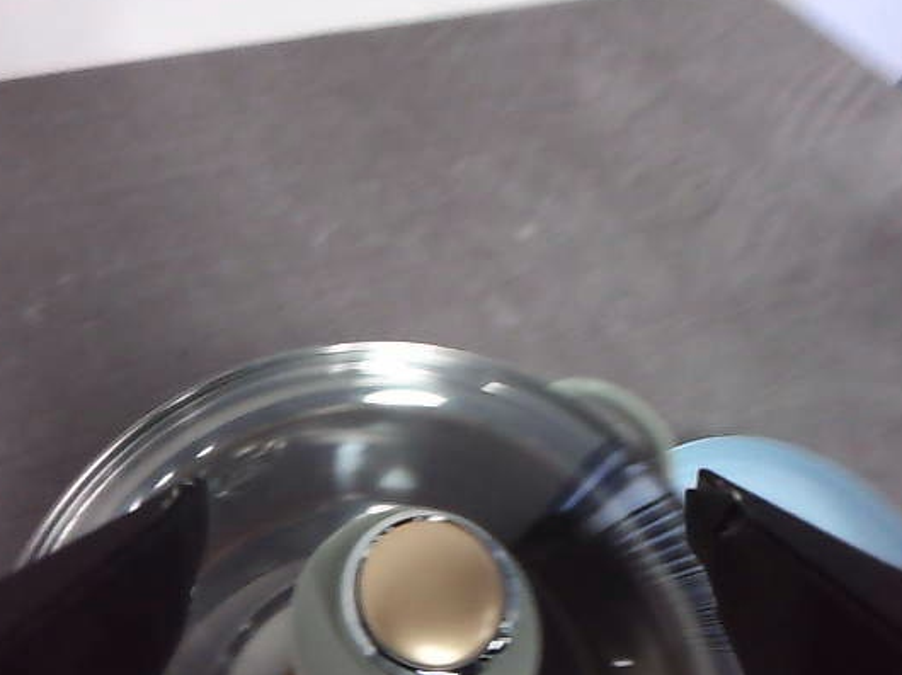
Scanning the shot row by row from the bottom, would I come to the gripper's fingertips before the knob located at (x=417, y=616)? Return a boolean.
false
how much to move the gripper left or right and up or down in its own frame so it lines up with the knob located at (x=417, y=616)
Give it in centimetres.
0.8cm left, then 6.5cm down
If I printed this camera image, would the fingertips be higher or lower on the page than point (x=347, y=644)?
higher
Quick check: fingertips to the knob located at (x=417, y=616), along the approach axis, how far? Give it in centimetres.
around 4.8cm
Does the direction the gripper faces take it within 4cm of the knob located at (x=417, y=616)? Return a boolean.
false
